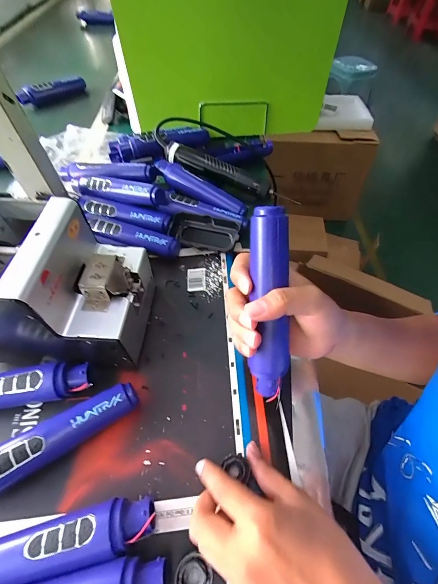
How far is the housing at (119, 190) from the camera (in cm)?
47.4
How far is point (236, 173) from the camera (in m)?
0.518
